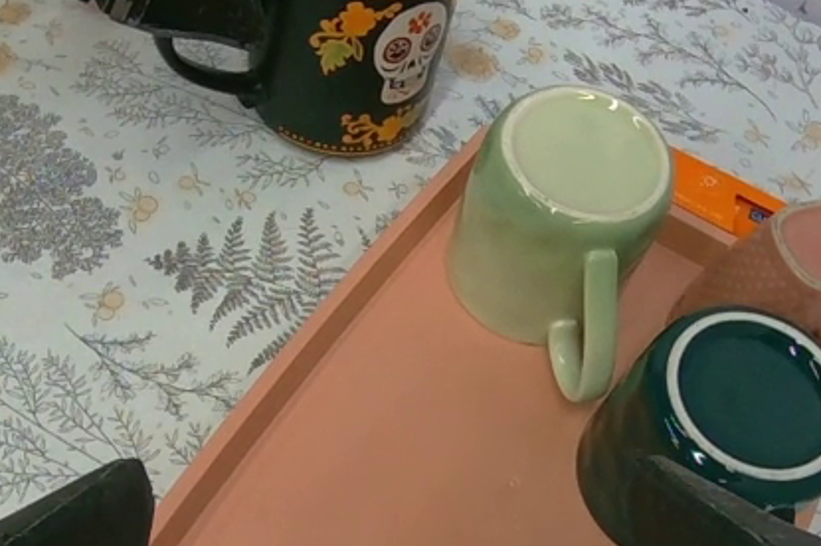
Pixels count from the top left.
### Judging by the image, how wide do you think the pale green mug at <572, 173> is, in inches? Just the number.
3.1

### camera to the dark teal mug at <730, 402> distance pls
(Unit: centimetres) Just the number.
31.1

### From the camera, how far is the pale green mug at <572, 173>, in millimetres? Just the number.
347

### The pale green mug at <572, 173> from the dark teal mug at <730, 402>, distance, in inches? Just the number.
4.4

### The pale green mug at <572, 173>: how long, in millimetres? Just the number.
114

